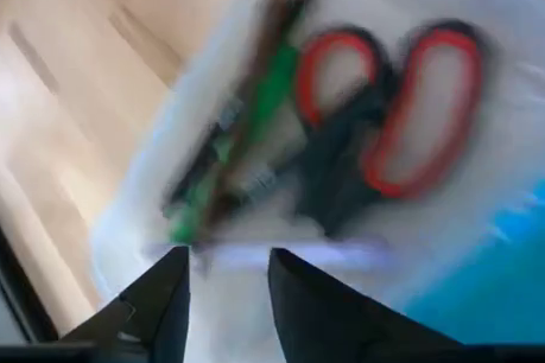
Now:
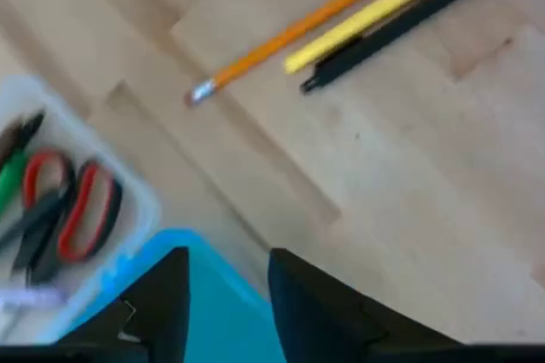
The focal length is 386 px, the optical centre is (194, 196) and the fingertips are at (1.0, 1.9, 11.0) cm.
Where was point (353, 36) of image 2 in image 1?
out of view
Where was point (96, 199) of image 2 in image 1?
[430, 94]
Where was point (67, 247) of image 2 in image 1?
[376, 179]
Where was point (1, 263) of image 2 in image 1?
[280, 201]
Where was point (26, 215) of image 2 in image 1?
[309, 134]
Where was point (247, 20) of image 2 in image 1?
out of view
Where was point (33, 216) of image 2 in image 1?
[321, 134]
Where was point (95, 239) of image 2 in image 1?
[431, 160]
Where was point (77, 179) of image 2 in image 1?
[394, 66]
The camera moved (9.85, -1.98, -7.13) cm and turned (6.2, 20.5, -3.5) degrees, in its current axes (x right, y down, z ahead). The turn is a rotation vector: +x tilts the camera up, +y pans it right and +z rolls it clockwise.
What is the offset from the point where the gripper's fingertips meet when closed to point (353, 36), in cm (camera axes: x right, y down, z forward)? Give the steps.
Same point in image 1: out of view, so can't triangulate
Depth by eye: about 21.3 cm
Right of the camera: about 8.9 cm
Down from the camera: about -9.0 cm
Offset = (right, down, depth) - fingertips = (8.9, -9.0, 21.3) - (1.0, 1.9, 11.0) = (7.9, -10.9, 10.3) cm
Would the fingertips close on that exact spot? no
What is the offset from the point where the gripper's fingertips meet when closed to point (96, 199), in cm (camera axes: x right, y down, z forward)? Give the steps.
Same point in image 1: (430, 94)
Lens distortion: small
With the camera's turn undone = (430, 94) rotated by (-6.2, -20.5, 3.5) degrees = (270, 157)
Parallax in x = 270 - 96 = 174 px
Pixels from centre = 270 - 194 = 76 px
Depth = (focal length * move right - pixels from centre * move ahead) / parallax = (386 * 9.85 - 76 * (-7.13)) / 174 = (3802.1 - (-541.88)) / 174 = 4343.98 / 174 = 25.0 cm
Right of the camera = (x - centre x) * depth / focal length = (96 - 194) * 25.0 / 386 = -6.3 cm
Down from the camera = (y - centre y) * depth / focal length = (199 - 196) * 25.0 / 386 = 0.2 cm
Offset = (right, down, depth) - fingertips = (-6.3, 0.2, 25.0) - (1.0, 1.9, 11.0) = (-7.3, -1.7, 14.0) cm
Would the fingertips close on that exact spot? no
